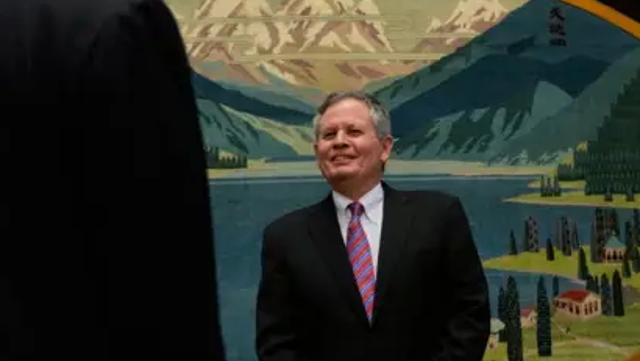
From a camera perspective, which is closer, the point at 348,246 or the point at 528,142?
the point at 348,246

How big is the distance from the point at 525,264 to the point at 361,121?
985 mm

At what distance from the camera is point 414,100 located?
374 centimetres

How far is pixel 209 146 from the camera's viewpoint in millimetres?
3770

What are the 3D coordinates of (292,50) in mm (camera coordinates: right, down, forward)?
(-86, -407, 3757)

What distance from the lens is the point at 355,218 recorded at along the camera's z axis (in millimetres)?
2892

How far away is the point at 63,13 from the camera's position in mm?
1253

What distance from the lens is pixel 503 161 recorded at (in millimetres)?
3720

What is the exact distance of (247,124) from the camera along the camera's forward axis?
3.76 metres

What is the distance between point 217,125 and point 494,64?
89 centimetres

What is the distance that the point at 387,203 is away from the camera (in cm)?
290

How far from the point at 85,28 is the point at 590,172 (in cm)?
269

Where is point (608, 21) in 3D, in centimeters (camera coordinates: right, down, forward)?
(89, -49, 368)

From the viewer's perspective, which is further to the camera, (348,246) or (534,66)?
(534,66)

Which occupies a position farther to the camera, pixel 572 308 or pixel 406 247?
pixel 572 308

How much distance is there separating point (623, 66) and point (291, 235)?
1386 millimetres

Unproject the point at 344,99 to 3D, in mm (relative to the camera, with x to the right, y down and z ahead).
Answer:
(61, -205, 3018)

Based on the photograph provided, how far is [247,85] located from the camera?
3.76 m

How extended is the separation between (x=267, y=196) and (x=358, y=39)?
0.56 metres

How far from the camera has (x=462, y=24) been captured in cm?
373

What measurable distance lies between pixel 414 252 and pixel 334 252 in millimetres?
190
